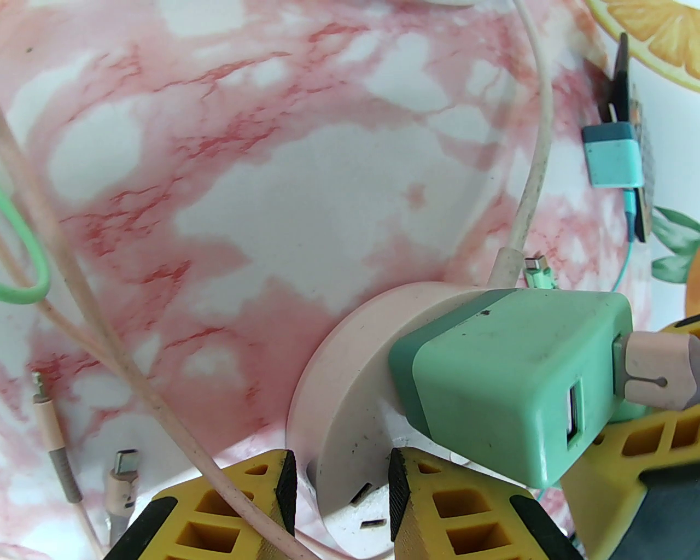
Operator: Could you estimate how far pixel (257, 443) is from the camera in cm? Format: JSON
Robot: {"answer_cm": 10.3}
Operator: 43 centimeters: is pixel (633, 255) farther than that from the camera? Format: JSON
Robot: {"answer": false}
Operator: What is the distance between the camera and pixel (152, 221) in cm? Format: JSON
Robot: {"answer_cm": 8.5}
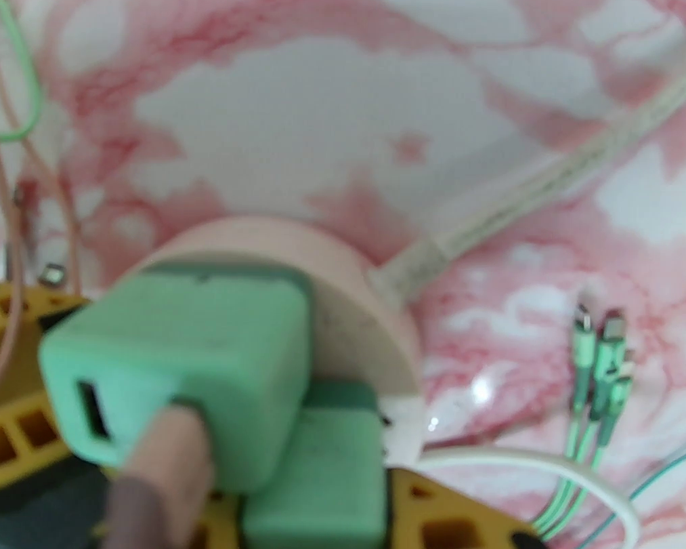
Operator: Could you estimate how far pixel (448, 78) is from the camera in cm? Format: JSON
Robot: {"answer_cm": 10.8}
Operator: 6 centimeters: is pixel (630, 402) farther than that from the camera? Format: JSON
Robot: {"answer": true}
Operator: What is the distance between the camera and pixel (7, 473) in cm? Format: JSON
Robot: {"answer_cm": 6.1}
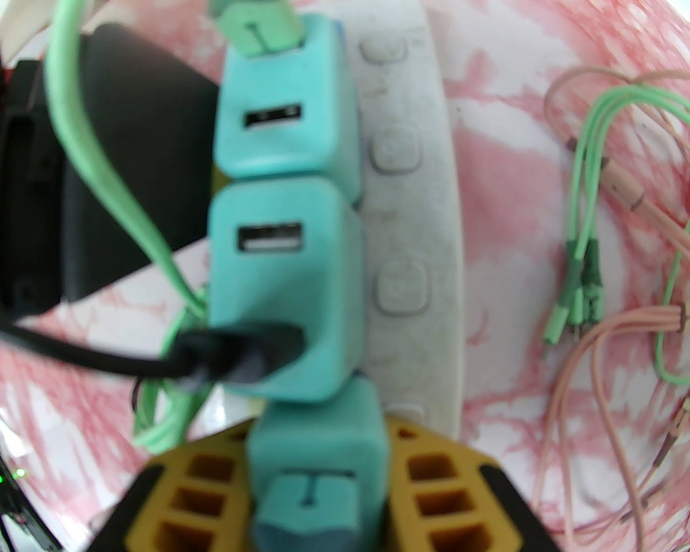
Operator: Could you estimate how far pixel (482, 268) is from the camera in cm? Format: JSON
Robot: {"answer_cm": 12.4}
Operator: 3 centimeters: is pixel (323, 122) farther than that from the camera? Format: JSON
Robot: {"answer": true}
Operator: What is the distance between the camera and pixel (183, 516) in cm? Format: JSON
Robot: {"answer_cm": 4.5}
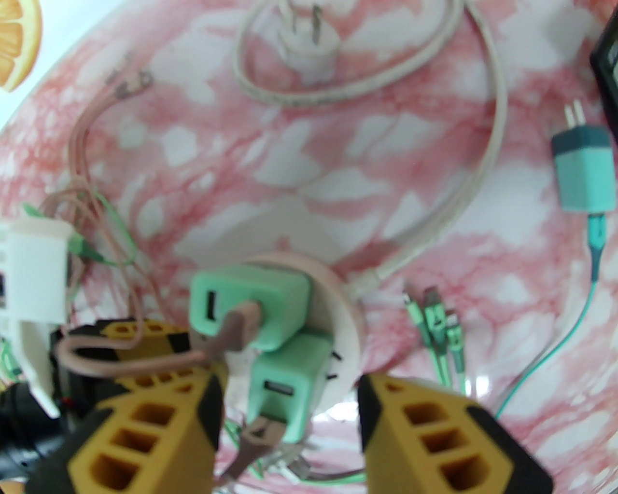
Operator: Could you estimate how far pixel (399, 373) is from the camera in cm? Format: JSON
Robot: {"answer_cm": 17.2}
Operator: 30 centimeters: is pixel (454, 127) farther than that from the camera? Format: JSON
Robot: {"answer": false}
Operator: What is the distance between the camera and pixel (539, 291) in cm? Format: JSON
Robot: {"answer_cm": 14.3}
